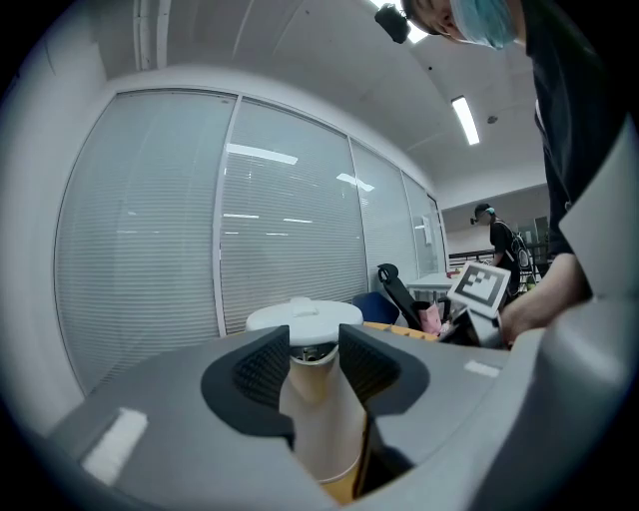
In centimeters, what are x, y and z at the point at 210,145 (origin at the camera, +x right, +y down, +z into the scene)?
(-62.7, -63.2, 64.3)

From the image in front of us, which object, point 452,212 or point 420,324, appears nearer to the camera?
point 420,324

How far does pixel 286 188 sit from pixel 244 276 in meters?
0.58

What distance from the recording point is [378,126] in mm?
1677

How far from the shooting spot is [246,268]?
738 mm

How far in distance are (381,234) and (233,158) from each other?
1329 mm

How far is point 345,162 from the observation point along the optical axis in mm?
1198

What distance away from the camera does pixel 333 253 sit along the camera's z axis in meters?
1.04

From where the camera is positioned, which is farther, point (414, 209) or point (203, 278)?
point (414, 209)

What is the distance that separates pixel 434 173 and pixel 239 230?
164.12 inches

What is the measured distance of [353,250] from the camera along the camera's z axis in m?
1.15

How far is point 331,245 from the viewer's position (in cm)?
103.8

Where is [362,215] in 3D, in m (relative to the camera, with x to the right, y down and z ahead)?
(0.378, -0.336, 1.237)

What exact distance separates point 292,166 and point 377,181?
0.97m

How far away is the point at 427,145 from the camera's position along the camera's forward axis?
6.697 feet

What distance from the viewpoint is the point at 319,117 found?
1.05 m
